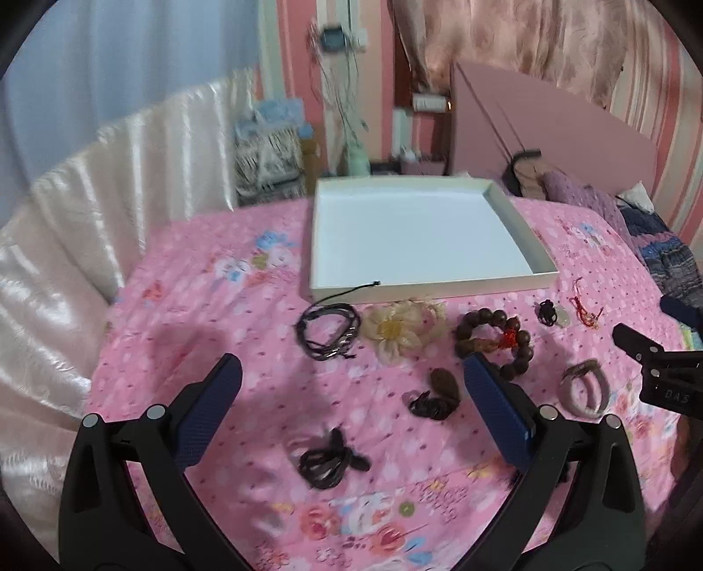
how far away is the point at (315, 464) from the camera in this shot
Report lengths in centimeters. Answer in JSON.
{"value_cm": 18.7}

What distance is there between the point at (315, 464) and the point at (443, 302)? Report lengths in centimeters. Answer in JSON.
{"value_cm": 23.2}

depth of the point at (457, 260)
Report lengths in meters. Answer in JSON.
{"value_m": 0.366}

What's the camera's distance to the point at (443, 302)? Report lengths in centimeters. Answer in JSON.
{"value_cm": 32.1}

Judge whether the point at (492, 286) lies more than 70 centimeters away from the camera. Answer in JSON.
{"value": false}

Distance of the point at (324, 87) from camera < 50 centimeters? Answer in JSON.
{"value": false}

